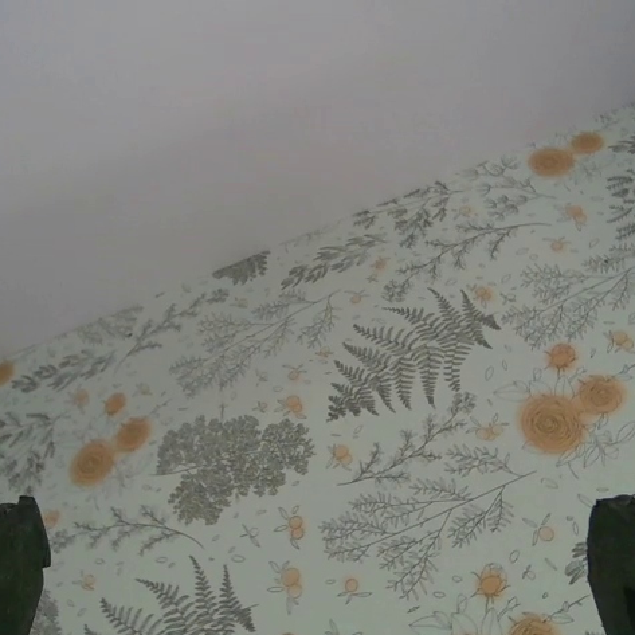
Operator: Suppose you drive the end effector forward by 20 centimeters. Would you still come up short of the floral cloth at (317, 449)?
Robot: Yes
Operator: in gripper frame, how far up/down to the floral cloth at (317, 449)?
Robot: Down by 20.5 centimeters
